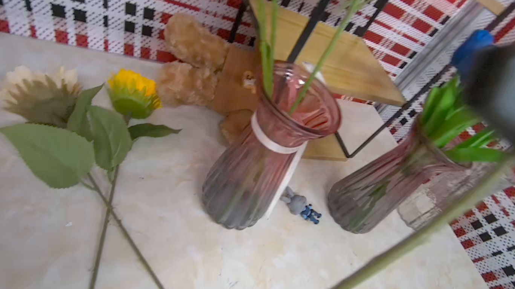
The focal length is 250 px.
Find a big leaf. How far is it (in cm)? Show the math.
Position in the image: (58, 155)
Edge pixels: (29, 168), (60, 128)
Size in pixels = √((60 − 29)² + (168 − 128)²) = 51 px
Real size ≈ 6.0 cm
Distance from the camera = focal length × real size ÷ size in pixels = 250 × 6.0 ÷ 51 = 29.4 cm
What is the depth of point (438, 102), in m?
0.328
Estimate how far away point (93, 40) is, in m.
0.487
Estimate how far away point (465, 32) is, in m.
0.668
